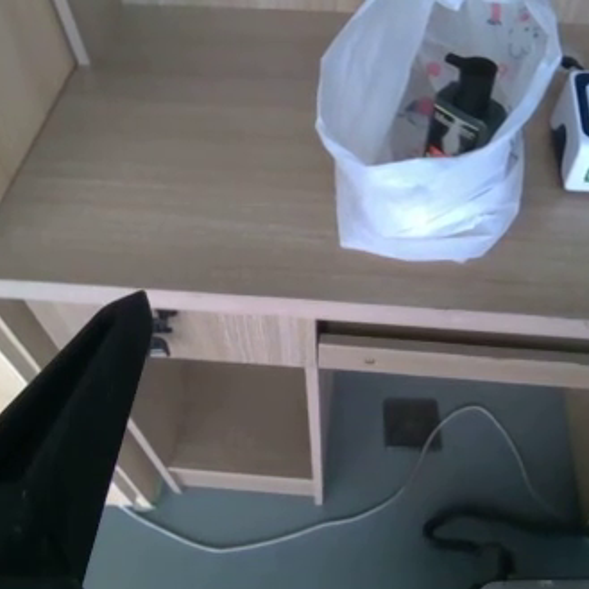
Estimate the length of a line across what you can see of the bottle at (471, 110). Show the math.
Physical size ~ 6.0 cm
Edges: (435, 102), (504, 119)
Size in the image = sqrt((504 - 435)**2 + (119 - 102)**2) = 71 px
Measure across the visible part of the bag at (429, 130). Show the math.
Physical size ~ 16.4 cm
Edges: (317, 130), (520, 130)
Size in the image = 520 - 317 = 203 px
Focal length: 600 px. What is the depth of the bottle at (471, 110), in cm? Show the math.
Distance from the camera = focal length * physical size / size in the image = 600 * 6.0 / 71 = 50.7 cm
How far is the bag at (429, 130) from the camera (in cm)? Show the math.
Distance from the camera = focal length * physical size / size in the image = 600 * 16.4 / 203 = 48.5 cm
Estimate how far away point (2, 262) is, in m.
0.531
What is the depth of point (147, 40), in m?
0.728
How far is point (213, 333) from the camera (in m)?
0.580
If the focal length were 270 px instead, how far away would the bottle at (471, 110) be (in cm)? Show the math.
Distance from the camera = focal length * physical size / size in the image = 270 * 6.0 / 71 = 22.8 cm
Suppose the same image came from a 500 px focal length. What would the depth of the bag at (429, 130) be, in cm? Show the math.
Distance from the camera = focal length * physical size / size in the image = 500 * 16.4 / 203 = 40.4 cm
